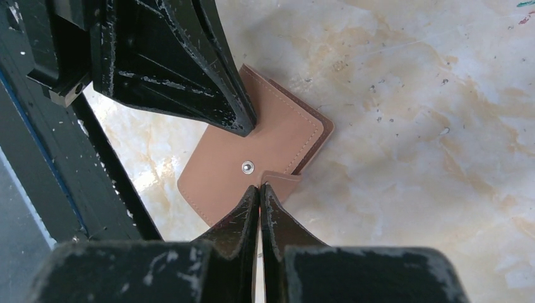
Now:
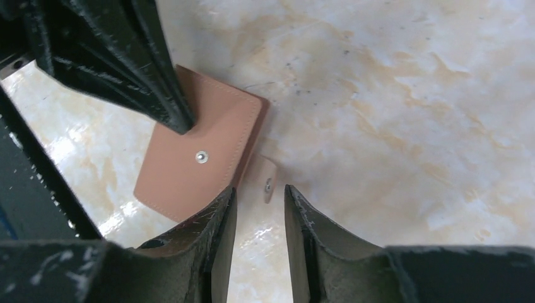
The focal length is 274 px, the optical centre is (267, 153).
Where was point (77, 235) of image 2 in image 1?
[134, 224]
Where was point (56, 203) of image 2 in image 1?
[117, 192]
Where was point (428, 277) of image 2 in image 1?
on the gripper
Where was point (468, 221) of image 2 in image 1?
out of view
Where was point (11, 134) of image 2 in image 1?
[78, 121]
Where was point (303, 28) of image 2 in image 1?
[396, 47]
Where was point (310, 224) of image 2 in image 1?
on the gripper
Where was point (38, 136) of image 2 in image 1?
[102, 125]
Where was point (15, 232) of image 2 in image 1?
[80, 212]
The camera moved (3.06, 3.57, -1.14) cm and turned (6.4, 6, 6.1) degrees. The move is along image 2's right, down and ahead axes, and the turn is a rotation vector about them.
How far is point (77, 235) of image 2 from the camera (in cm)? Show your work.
In image 1: (134, 224)
Lens distortion: small
With the camera's turn undone = (134, 224) rotated by (-6.4, -6, -6.1) degrees = (101, 280)
Shift in y = 280 - 235 = 45 px
Pixels from centre = 280 - 153 = 127 px
Depth = (focal length * move down - pixels from centre * move ahead) / shift = (274 * 3.57 - 127 * (-1.14)) / 45 = (978.18 - (-144.78)) / 45 = 1122.96 / 45 = 25.0 cm
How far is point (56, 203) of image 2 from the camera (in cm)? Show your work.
In image 1: (117, 192)
Lens distortion: small
With the camera's turn undone = (117, 192) rotated by (-6.4, -6, -6.1) degrees = (80, 247)
Shift in y = 247 - 203 = 44 px
Pixels from centre = 247 - 153 = 94 px
Depth = (focal length * move down - pixels from centre * move ahead) / shift = (274 * 3.57 - 94 * (-1.14)) / 44 = (978.18 - (-107.16)) / 44 = 1085.34 / 44 = 24.7 cm
